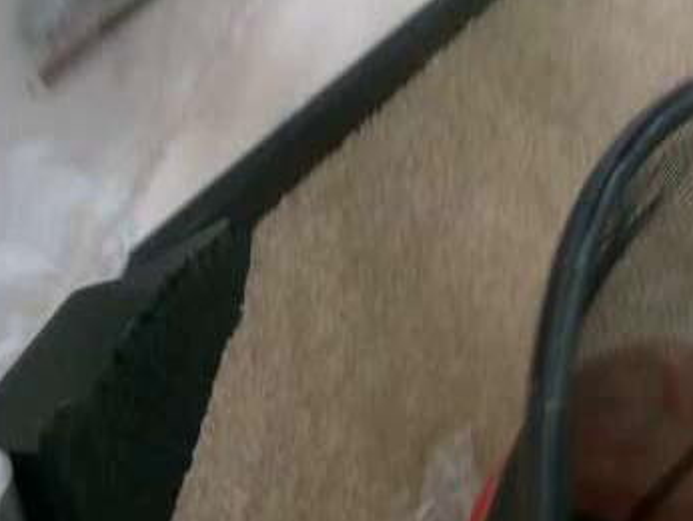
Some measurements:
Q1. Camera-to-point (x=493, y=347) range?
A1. About 43.3cm

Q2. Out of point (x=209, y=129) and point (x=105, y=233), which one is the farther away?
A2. Point (x=209, y=129)

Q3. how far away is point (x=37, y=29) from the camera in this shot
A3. About 15.9cm

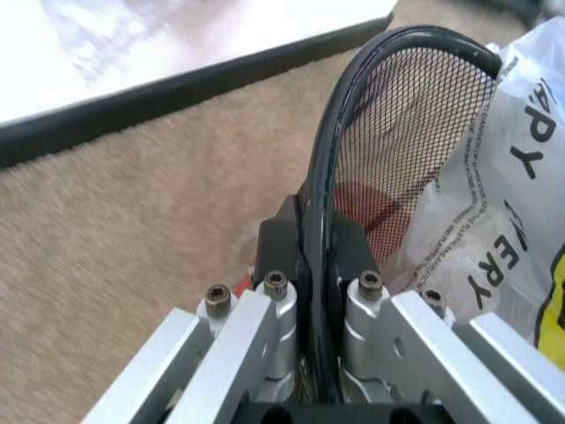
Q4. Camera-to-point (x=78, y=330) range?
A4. About 30.1cm

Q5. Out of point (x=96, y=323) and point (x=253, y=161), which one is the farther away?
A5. Point (x=253, y=161)

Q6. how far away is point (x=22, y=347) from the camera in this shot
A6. About 28.0cm

